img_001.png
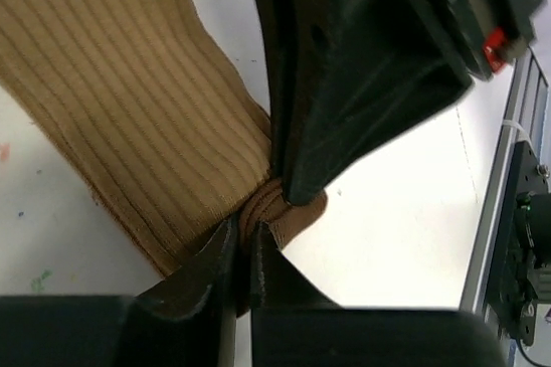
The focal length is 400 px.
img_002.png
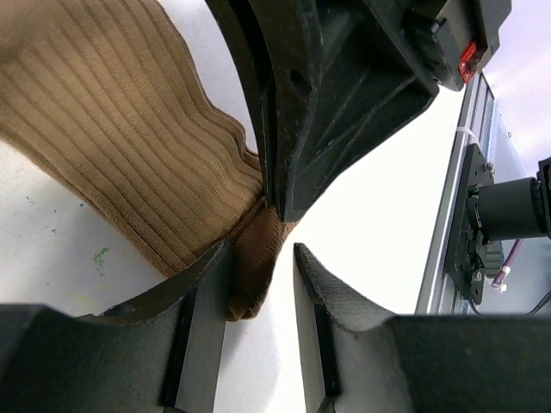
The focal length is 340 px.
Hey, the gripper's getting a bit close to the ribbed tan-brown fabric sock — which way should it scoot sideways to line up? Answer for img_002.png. Left
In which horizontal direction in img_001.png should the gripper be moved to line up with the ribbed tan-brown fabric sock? Left
